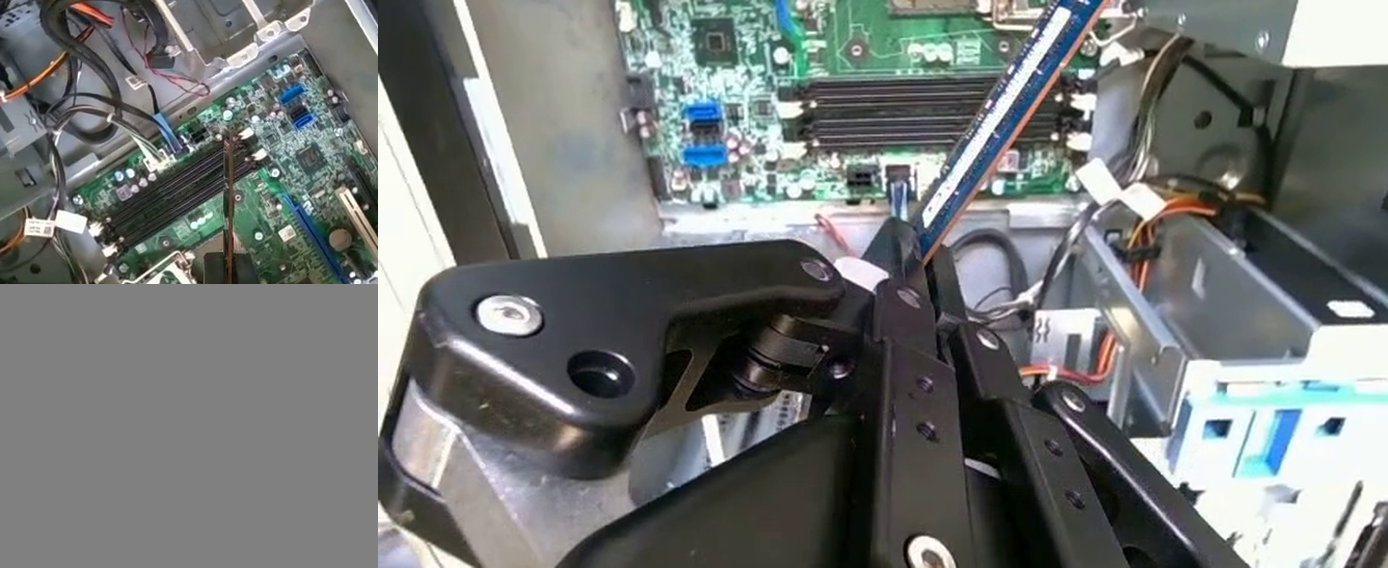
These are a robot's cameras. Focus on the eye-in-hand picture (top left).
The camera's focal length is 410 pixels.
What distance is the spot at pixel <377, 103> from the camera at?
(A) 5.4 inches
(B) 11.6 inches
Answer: (B) 11.6 inches
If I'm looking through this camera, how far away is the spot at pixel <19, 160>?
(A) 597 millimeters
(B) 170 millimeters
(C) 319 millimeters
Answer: (C) 319 millimeters
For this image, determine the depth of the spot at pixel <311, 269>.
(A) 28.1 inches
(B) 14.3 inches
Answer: (B) 14.3 inches
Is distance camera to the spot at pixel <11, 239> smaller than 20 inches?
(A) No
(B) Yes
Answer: (B) Yes
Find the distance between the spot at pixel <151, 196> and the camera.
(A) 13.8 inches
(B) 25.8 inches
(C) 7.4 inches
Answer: (A) 13.8 inches
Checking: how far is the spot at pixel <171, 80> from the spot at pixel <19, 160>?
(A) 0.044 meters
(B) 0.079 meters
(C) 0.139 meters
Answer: (C) 0.139 meters
